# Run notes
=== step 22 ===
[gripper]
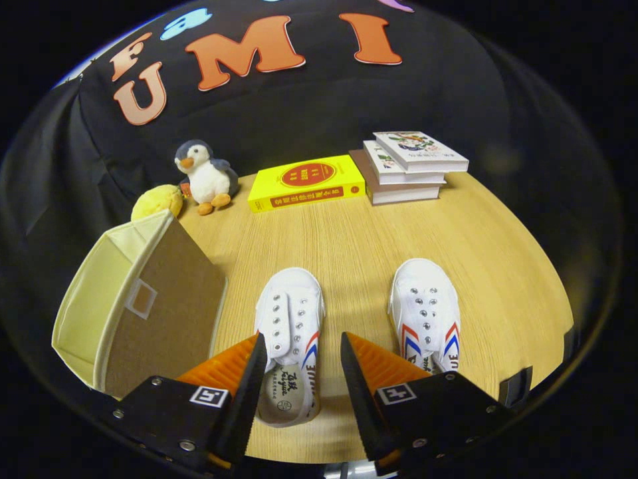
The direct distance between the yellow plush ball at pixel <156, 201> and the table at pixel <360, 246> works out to 542 millimeters.
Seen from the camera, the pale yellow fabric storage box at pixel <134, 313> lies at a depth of 140 millimeters.
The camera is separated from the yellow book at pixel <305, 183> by 477 millimeters.
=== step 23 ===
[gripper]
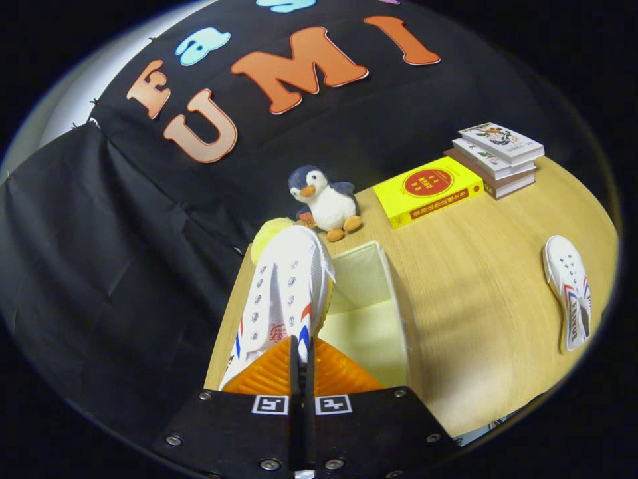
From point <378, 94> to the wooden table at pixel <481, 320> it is 721 millimeters.
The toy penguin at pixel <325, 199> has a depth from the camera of 549 millimeters.
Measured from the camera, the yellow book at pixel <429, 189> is 479 millimeters away.
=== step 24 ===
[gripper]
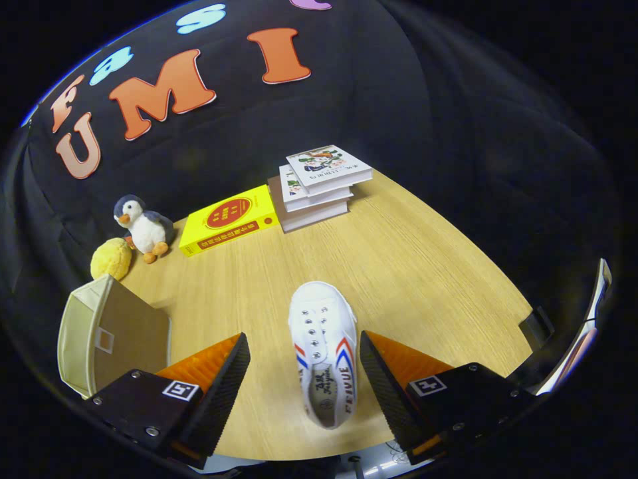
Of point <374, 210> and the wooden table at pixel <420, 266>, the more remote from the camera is point <374, 210>.
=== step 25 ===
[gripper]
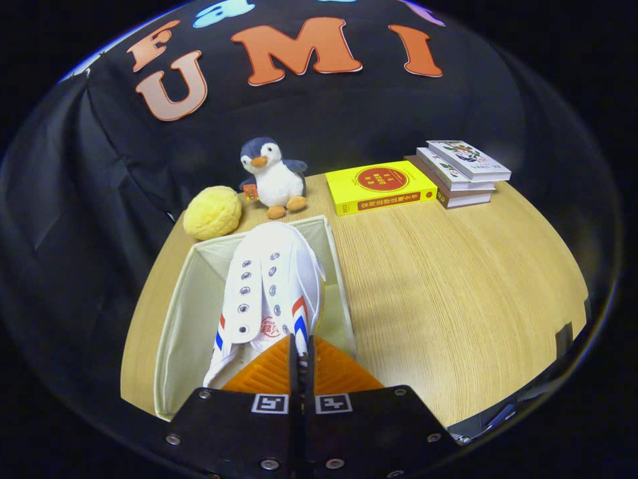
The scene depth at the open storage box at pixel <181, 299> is 217 millimeters.
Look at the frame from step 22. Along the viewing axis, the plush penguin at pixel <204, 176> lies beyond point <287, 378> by 317 millimeters.
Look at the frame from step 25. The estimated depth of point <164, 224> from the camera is 885 millimeters.
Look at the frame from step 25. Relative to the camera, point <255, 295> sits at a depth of 153 millimeters.
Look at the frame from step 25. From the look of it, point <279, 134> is 653 millimeters from the camera.
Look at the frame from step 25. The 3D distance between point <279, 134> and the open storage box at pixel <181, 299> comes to 656 millimeters.
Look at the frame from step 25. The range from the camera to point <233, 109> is 563 millimeters.
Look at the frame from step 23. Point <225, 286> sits 1041 millimeters from the camera.
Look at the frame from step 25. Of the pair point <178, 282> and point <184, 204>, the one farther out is point <184, 204>.
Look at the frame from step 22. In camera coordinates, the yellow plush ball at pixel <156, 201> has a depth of 472 millimeters.
